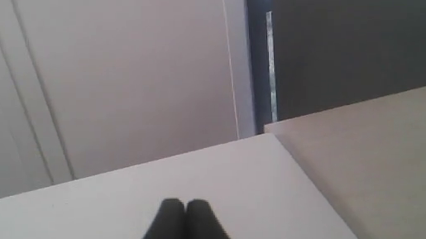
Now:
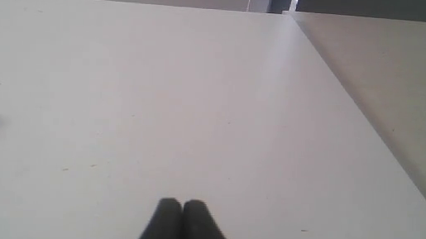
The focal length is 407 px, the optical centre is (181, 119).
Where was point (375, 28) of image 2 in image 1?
[347, 125]
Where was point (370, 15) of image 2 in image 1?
[341, 101]
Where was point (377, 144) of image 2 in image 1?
out of view
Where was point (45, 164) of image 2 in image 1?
out of view
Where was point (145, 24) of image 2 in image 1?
[154, 185]
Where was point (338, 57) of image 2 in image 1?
[321, 170]
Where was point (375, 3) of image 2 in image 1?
[341, 91]
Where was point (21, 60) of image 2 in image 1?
out of view
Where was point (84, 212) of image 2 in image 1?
out of view
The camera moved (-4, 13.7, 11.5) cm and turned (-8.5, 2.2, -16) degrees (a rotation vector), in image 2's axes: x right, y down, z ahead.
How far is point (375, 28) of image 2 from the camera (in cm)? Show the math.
Same point in image 1: (347, 125)
Lens distortion: small
With the camera's turn undone = (347, 125) rotated by (8.5, -2.2, 16) degrees = (330, 108)
Disparity in y = 108 - 28 = 80 px
Pixels from centre = 108 - 119 = -11 px
Depth = (focal length × move down - pixels from centre × move ahead) / disparity = (407 × 13.7 - (-11) × 11.5) / 80 = (5575.9 - (-126.5)) / 80 = 5702.4 / 80 = 71.3 cm
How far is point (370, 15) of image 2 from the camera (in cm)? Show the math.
Same point in image 1: (341, 101)
Lens distortion: small
With the camera's turn undone = (341, 101) rotated by (8.5, -2.2, 16) degrees = (332, 84)
Disparity in y = 84 - 15 = 69 px
Pixels from centre = 84 - 119 = -35 px
Depth = (focal length × move down - pixels from centre × move ahead) / disparity = (407 × 13.7 - (-35) × 11.5) / 69 = (5575.9 - (-402.5)) / 69 = 5978.4 / 69 = 86.6 cm
